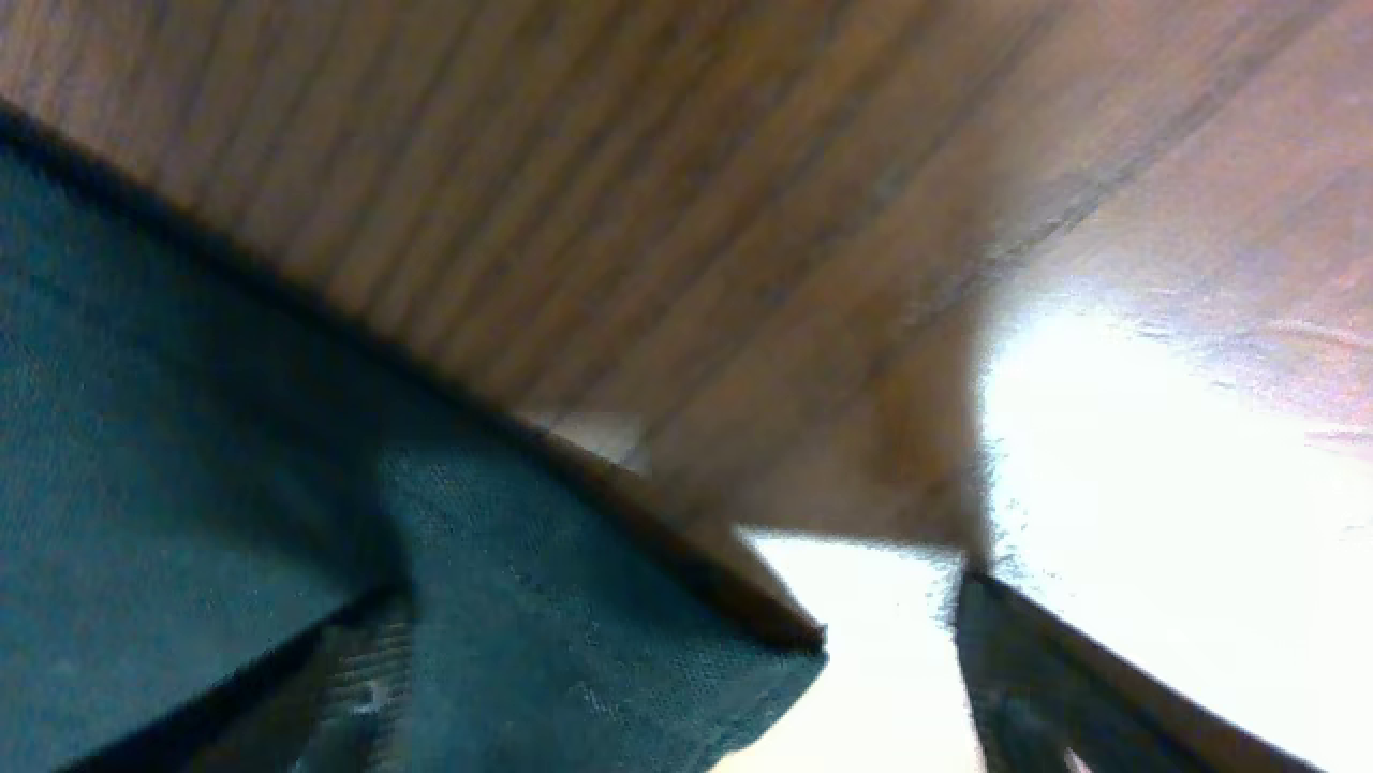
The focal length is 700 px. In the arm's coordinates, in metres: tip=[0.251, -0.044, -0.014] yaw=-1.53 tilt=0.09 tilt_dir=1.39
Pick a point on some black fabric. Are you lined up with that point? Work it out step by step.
Black fabric: at (245, 475)
Going straight down, the gripper lands at: (680, 625)
Offset right in the image ≈ -0.059 m
Offset up in the image ≈ 0.021 m
Image right, in the arm's axes = (cos(yaw), sin(yaw)) = (cos(-1.53), sin(-1.53)) = (0.041, -0.999)
Image up, in the arm's axes = (-sin(yaw), cos(yaw)) = (0.999, 0.041)
Move = offset right × image right + offset up × image up = -0.059 × (0.041, -0.999) + 0.021 × (0.999, 0.041) = (0.019, 0.060) m
New position = tip + move = (0.251, -0.044) + (0.019, 0.060) = (0.270, 0.016) m
Length of the move = √(0.019² + 0.060²) = 0.063 m
Lined up (within 0.02 m)? 0.063 ≥ 0.02, so no
